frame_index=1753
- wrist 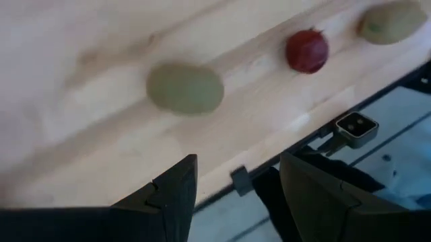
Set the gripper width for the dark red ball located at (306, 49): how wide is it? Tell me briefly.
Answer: 4.3cm or so.
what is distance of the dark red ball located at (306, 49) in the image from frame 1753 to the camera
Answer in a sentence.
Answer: I'd estimate 22.3cm.
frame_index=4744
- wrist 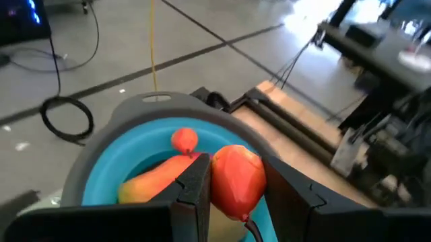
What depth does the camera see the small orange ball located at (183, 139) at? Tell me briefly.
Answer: Roughly 24.3cm from the viewpoint.
